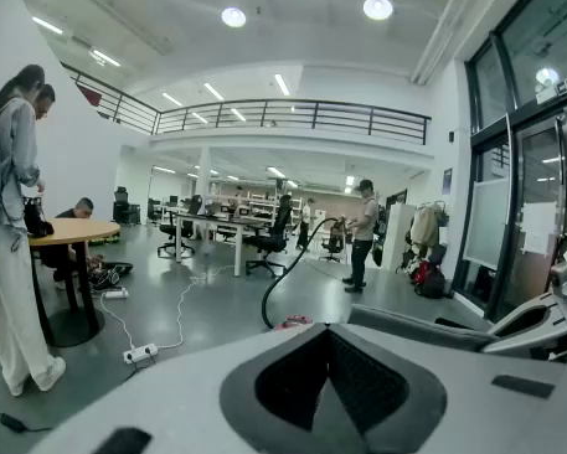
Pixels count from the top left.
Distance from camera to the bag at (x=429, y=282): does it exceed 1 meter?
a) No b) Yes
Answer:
b)
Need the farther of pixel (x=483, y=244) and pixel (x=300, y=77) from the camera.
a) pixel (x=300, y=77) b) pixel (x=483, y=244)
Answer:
a)
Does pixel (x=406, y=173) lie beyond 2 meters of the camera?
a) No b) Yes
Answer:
b)
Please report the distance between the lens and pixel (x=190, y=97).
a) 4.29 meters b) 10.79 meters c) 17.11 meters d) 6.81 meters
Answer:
d)
